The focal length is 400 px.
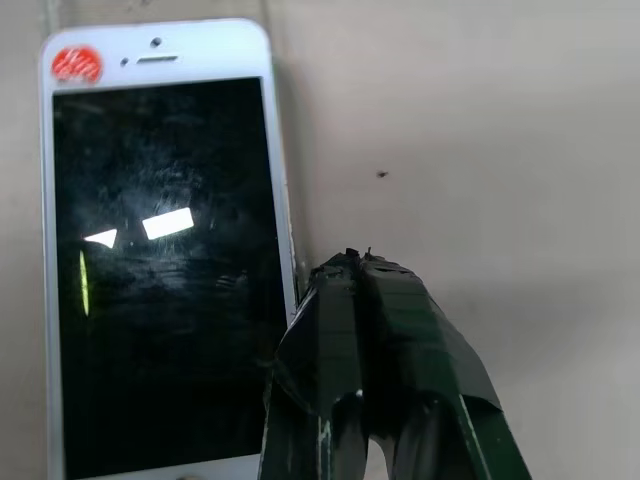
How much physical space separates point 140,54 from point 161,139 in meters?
0.023

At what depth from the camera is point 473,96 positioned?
0.116 metres

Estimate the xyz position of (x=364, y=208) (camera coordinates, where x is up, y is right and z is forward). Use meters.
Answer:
(0.008, 0.014, 0.109)

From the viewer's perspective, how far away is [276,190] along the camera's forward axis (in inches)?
3.98

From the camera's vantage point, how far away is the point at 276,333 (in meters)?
0.097

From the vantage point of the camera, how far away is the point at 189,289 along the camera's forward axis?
97 millimetres

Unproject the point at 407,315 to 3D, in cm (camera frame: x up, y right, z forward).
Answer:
(-1.3, 1.5, 6.5)

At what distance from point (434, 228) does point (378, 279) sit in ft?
0.138

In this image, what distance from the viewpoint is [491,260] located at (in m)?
0.110

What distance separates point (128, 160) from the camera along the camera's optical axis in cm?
9.9

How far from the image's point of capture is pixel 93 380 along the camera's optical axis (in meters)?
0.092

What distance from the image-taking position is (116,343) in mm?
94

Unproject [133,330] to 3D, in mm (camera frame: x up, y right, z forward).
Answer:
(-22, -44, 95)

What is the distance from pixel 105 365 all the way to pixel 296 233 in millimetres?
57

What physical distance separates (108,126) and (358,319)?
3.14 inches

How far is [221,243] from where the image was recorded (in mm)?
98

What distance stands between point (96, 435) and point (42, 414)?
0.019 m

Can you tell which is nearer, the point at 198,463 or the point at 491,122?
the point at 198,463

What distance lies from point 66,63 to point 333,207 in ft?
0.254
